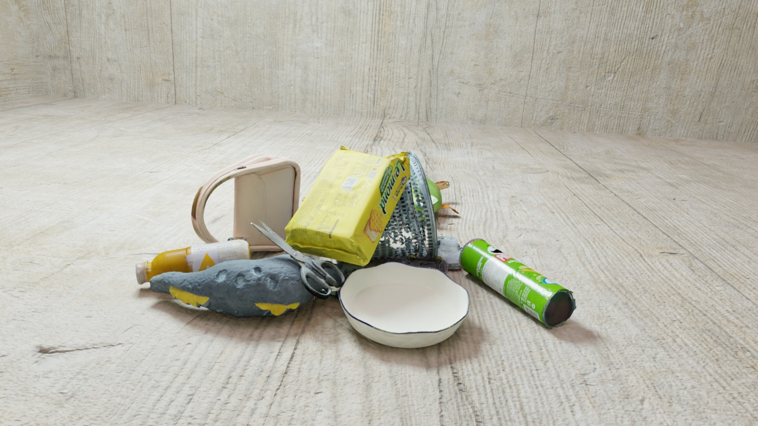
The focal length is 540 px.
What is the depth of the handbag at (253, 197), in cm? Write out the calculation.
Edges: (192, 203), (299, 202)
Actual span across the view: about 20.8 cm
Span in the image = sqrt((299 - 192)^2 + (203 - 202)^2) = 107 px
Distance = focal length * actual span / span in the image = 540 * 20.8 / 107 = 105.0 cm
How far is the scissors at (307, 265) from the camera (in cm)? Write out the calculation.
Edges: (260, 220), (327, 298)
Actual span across the view: about 16.2 cm
Span in the image = sqrt((327 - 260)^2 + (298 - 220)^2) = 103 px
Distance = focal length * actual span / span in the image = 540 * 16.2 / 103 = 84.9 cm
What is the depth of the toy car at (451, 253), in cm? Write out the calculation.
Edges: (449, 236), (449, 270)
Actual span across the view: about 6.9 cm
Span in the image = 270 - 236 = 34 px
Distance = focal length * actual span / span in the image = 540 * 6.9 / 34 = 109.6 cm
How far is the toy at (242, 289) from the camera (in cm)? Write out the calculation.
Edges: (150, 288), (300, 270)
Actual span across the view: about 24.4 cm
Span in the image = sqrt((300 - 150)^2 + (288 - 270)^2) = 151 px
Distance = focal length * actual span / span in the image = 540 * 24.4 / 151 = 87.3 cm
